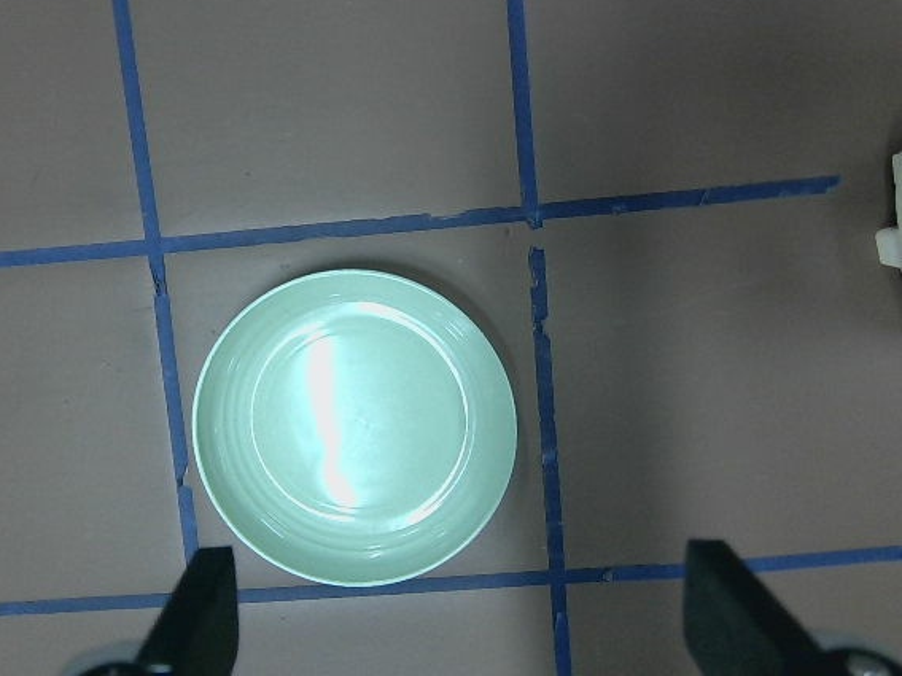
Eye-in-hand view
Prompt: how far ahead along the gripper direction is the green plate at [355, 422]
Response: It's 31.4 cm.

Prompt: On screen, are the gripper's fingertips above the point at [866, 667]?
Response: Yes.

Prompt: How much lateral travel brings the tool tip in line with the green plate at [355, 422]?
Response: Roughly 4.0 cm left for the green plate at [355, 422].

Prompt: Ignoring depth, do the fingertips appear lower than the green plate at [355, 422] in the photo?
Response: Yes.

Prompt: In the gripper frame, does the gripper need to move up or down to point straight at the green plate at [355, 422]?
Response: In the gripper's frame, pointing straight at the green plate at [355, 422] requires the gripper to move down.

